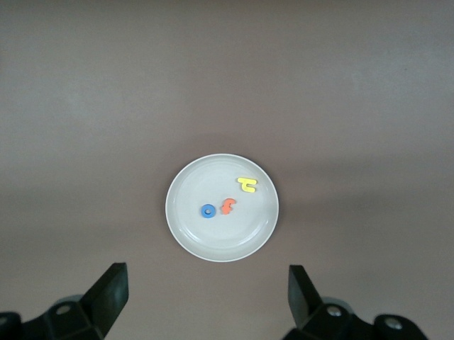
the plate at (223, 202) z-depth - 50 cm.
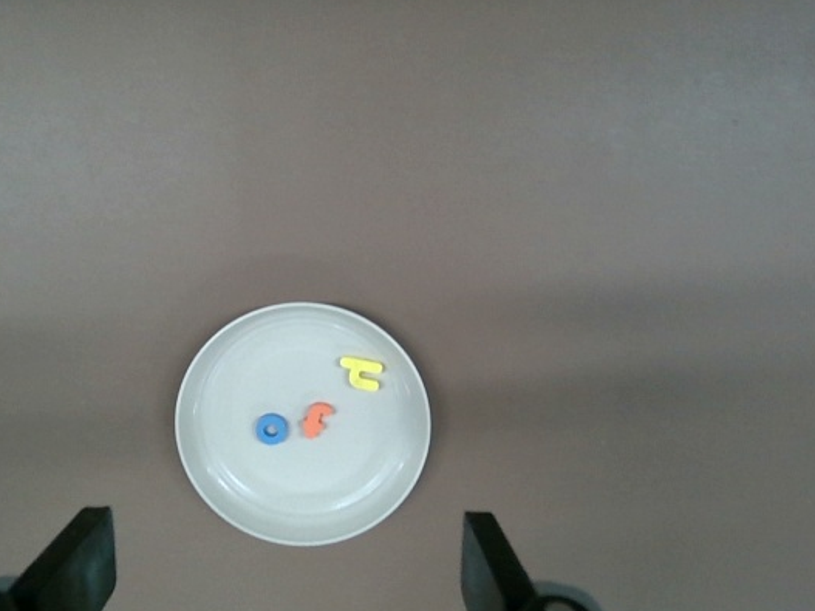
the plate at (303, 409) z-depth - 48 cm.
